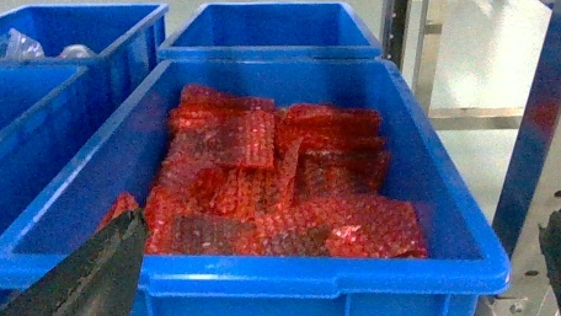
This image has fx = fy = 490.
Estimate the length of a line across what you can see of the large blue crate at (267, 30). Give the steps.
True size: about 34.6 cm
Edges: (176, 31), (368, 30)
Size in the image = sqrt((368 - 176)^2 + (31 - 30)^2) = 192 px
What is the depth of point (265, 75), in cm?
75.4
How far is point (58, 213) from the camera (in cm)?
38.7
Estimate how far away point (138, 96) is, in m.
0.599
